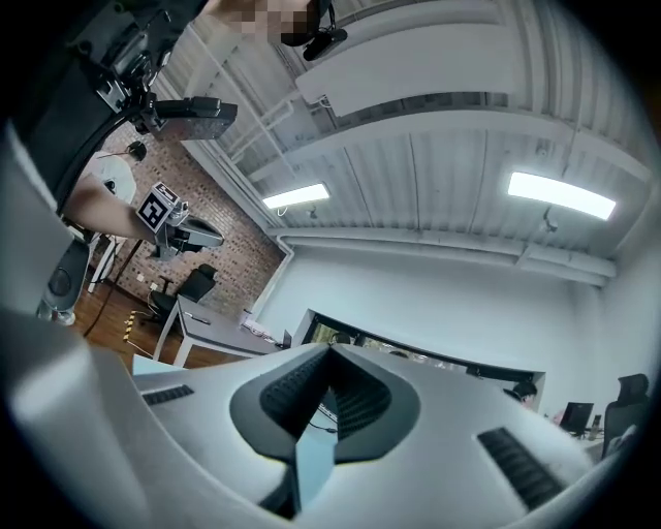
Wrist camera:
Which object, the surface at (x=351, y=137) or the surface at (x=251, y=232), has more distance to the camera? Answer in a sentence.

Given the surface at (x=351, y=137) and the surface at (x=251, y=232), the farther one from the lens is the surface at (x=251, y=232).

Tell me the distance from the viewpoint to the surface at (x=345, y=307). Use metres. Tell me briefly.

The surface at (x=345, y=307) sits 2.19 m from the camera.

I need the actual distance from the surface at (x=345, y=307) to the surface at (x=351, y=137), not the on-screen one. Use metres. Answer in a sentence.

The 3D distance between the surface at (x=345, y=307) and the surface at (x=351, y=137) comes to 2.08 m.

farther from camera: the surface at (x=304, y=268) or the surface at (x=369, y=336)? Answer in a sentence.

Depth comparison of the surface at (x=304, y=268) and the surface at (x=369, y=336): the farther is the surface at (x=304, y=268).

what depth is the surface at (x=404, y=258) at
Use metres. Answer in a sentence.

The distance between the lens and the surface at (x=404, y=258) is 2.14 m.

Estimate depth: the surface at (x=467, y=281). Use metres. Answer in a sentence.

The surface at (x=467, y=281) lies at roughly 1.56 m from the camera.

